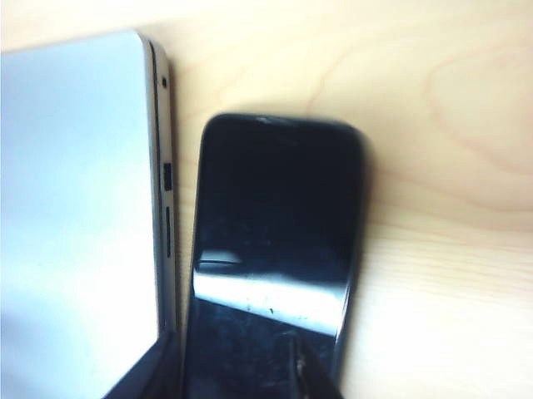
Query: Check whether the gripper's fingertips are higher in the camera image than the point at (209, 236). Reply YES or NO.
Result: NO.
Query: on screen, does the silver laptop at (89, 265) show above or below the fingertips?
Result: The silver laptop at (89, 265) appears above the fingertips in the camera image.
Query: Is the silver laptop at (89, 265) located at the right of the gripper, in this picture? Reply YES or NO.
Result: NO
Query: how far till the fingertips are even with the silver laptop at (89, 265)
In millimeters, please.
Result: 91 mm.
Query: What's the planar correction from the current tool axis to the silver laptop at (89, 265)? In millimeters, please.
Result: Move the gripper 90 mm left and 56 mm down.
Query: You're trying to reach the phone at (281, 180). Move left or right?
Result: Right, as far as I can tell.
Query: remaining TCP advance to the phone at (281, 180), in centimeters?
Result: Looks like 7.7 cm.
